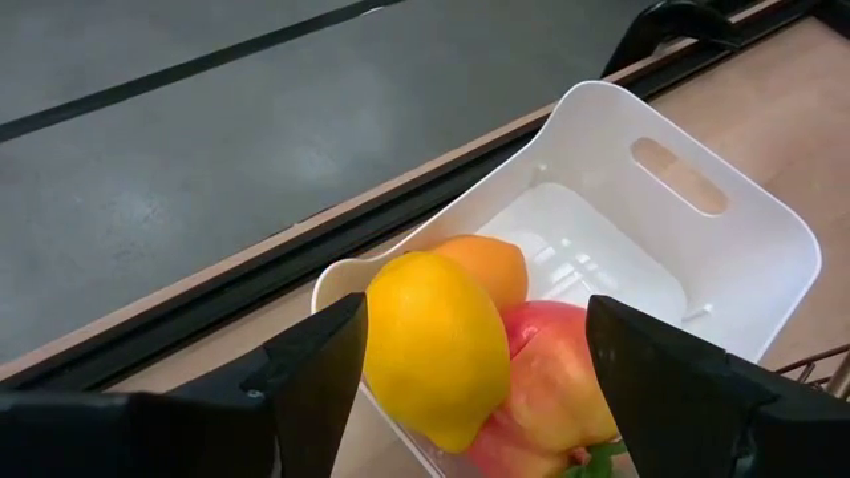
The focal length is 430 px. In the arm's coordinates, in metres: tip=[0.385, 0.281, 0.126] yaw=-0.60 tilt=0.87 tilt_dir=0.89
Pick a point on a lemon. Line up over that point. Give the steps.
Lemon: at (432, 347)
Where the gripper would land: (453, 350)
Gap right in the picture ≈ -0.007 m
Gap up in the picture ≈ 0.001 m
Picture right, in the arm's axes = (cos(yaw), sin(yaw)) = (cos(-0.60), sin(-0.60)) = (0.825, -0.565)
Picture up, in the arm's axes = (-sin(yaw), cos(yaw)) = (0.565, 0.825)
Move = gap right * picture right + gap up * picture up = -0.007 * (0.825, -0.565) + 0.001 * (0.565, 0.825) = (-0.005, 0.005) m
Goal = tip + move = (0.385, 0.281) + (-0.005, 0.005) = (0.380, 0.286) m
Length of the move = sqrt((-0.005)^2 + 0.005^2) = 0.007 m
Already lined up (within 0.02 m)? 0.007 < 0.02, so yes
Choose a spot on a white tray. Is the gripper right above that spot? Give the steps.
White tray: at (744, 252)
Where the gripper would land: (453, 350)
Gap right in the picture ≈ 0.159 m
Gap up in the picture ≈ 0.067 m
Picture right, in the arm's axes = (cos(yaw), sin(yaw)) = (cos(-0.60), sin(-0.60)) = (0.825, -0.565)
Picture up, in the arm's axes = (-sin(yaw), cos(yaw)) = (0.565, 0.825)
Move = gap right * picture right + gap up * picture up = 0.159 * (0.825, -0.565) + 0.067 * (0.565, 0.825) = (0.169, -0.035) m
Goal = tip + move = (0.385, 0.281) + (0.169, -0.035) = (0.554, 0.246) m
Length of the move = sqrt(0.169^2 + (-0.035)^2) = 0.173 m
Lined up (within 0.02 m)? 0.173 >= 0.02, so no
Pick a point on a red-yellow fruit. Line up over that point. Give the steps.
Red-yellow fruit: at (558, 385)
Where the gripper would land: (453, 350)
Gap right in the picture ≈ 0.043 m
Gap up in the picture ≈ -0.004 m
Picture right, in the arm's axes = (cos(yaw), sin(yaw)) = (cos(-0.60), sin(-0.60)) = (0.825, -0.565)
Picture up, in the arm's axes = (-sin(yaw), cos(yaw)) = (0.565, 0.825)
Move = gap right * picture right + gap up * picture up = 0.043 * (0.825, -0.565) + (-0.004) * (0.565, 0.825) = (0.033, -0.028) m
Goal = tip + move = (0.385, 0.281) + (0.033, -0.028) = (0.418, 0.253) m
Length of the move = sqrt(0.033^2 + (-0.028)^2) = 0.043 m
Already lined up (within 0.02 m)? 0.043 >= 0.02, so no
